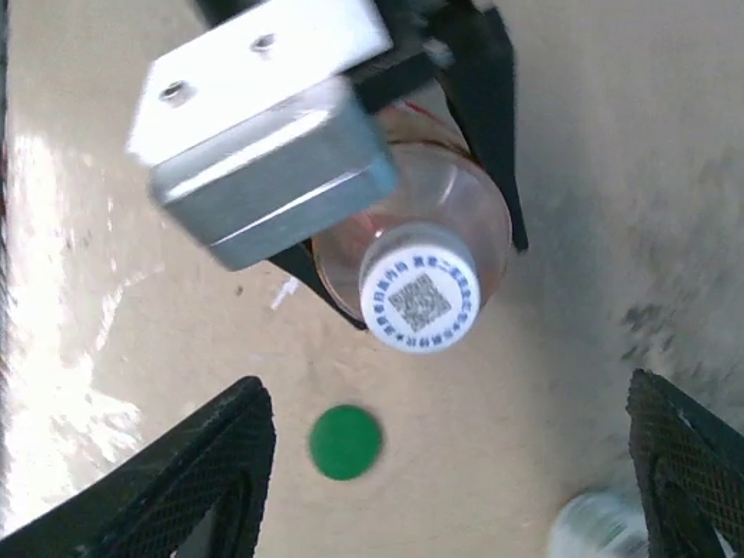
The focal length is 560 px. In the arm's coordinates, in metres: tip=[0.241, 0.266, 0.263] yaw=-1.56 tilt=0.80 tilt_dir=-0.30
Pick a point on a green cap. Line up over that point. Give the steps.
Green cap: at (345, 439)
Going straight down, the gripper lands at: (320, 377)
Gap right in the picture: about 0.016 m
Gap up in the picture: about -0.034 m
Picture right, in the arm's axes = (cos(yaw), sin(yaw)) = (cos(-1.56), sin(-1.56)) = (0.011, -1.000)
Picture up, in the arm's axes = (-sin(yaw), cos(yaw)) = (1.000, 0.011)
Move = gap right * picture right + gap up * picture up = 0.016 * (0.011, -1.000) + (-0.034) * (1.000, 0.011) = (-0.034, -0.016) m
New position = tip + move = (0.241, 0.266) + (-0.034, -0.016) = (0.207, 0.250) m
Length of the move = sqrt((-0.034)^2 + (-0.016)^2) = 0.038 m
Already lined up (within 0.02 m)? 0.038 >= 0.02, so no
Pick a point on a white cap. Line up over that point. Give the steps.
White cap: at (418, 272)
Going straight down, the gripper lands at: (320, 377)
Gap right in the picture: about 0.002 m
Gap up in the picture: about 0.028 m
Picture right, in the arm's axes = (cos(yaw), sin(yaw)) = (cos(-1.56), sin(-1.56)) = (0.011, -1.000)
Picture up, in the arm's axes = (-sin(yaw), cos(yaw)) = (1.000, 0.011)
Move = gap right * picture right + gap up * picture up = 0.002 * (0.011, -1.000) + 0.028 * (1.000, 0.011) = (0.028, -0.002) m
New position = tip + move = (0.241, 0.266) + (0.028, -0.002) = (0.269, 0.264) m
Length of the move = sqrt(0.028^2 + (-0.002)^2) = 0.028 m
Already lined up (within 0.02 m)? 0.028 >= 0.02, so no
